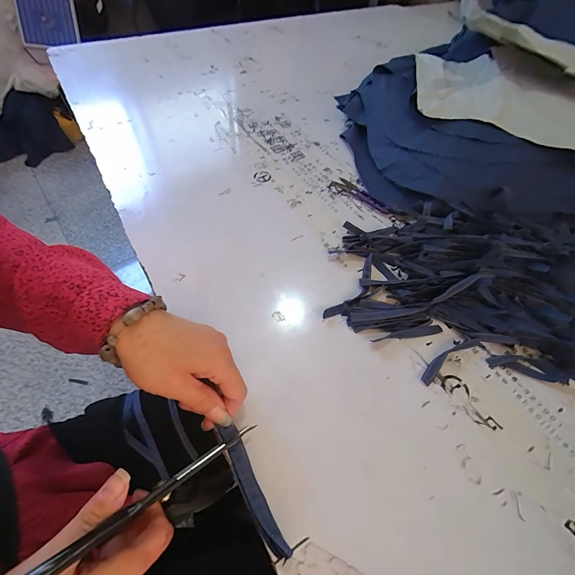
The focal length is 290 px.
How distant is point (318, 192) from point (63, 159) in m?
2.04

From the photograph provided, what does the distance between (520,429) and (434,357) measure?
0.09 metres

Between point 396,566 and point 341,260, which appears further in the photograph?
point 341,260

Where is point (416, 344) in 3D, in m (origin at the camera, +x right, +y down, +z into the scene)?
(0.143, 0.063, 0.317)

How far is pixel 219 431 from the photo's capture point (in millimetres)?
250

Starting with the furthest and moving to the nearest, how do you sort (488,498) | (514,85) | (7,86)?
(7,86) > (514,85) > (488,498)

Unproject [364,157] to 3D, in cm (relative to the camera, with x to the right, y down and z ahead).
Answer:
(13.8, -23.2, 51.2)

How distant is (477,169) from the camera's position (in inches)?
16.70

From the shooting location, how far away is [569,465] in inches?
10.19

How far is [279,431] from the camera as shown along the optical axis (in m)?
0.26

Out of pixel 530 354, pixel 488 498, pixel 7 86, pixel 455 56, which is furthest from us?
pixel 7 86

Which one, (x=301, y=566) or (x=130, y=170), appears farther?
(x=130, y=170)

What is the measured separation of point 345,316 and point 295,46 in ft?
3.66

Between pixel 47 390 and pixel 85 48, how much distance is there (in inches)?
41.13

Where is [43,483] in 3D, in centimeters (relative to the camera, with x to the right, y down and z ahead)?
(-26.3, 21.1, 30.9)

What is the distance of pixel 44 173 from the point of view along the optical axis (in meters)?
1.67

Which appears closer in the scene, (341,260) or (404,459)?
(404,459)

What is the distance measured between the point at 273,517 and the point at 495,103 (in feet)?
1.98

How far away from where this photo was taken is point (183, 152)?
19.73 inches

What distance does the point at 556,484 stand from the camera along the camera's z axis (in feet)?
0.82

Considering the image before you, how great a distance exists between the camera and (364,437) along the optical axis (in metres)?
0.26

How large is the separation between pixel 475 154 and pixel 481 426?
14.86 inches

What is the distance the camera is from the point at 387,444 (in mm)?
259
